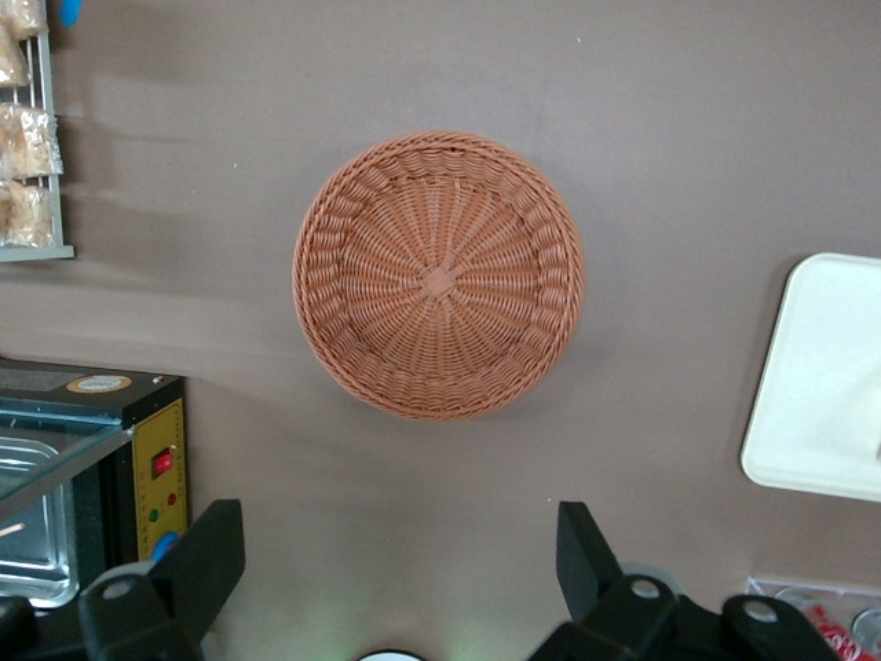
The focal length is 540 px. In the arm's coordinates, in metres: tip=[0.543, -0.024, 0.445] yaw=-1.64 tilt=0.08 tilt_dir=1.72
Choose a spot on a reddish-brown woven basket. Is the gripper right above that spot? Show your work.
Reddish-brown woven basket: at (438, 271)
Where the gripper would land: (462, 313)
Error right in the picture ≈ -0.025 m
Error up in the picture ≈ 0.045 m
Picture right, in the arm's axes = (cos(yaw), sin(yaw)) = (cos(-1.64), sin(-1.64)) = (-0.069, -0.998)
Picture up, in the arm's axes = (-sin(yaw), cos(yaw)) = (0.998, -0.069)
Move = error right × picture right + error up × picture up = -0.025 × (-0.069, -0.998) + 0.045 × (0.998, -0.069) = (0.047, 0.022) m
Target = tip + move = (0.543, -0.024) + (0.047, 0.022) = (0.590, -0.002) m
Distance to move = √(0.047² + 0.022²) = 0.052 m
Lined up (within 0.02 m)? 0.052 ≥ 0.02, so no
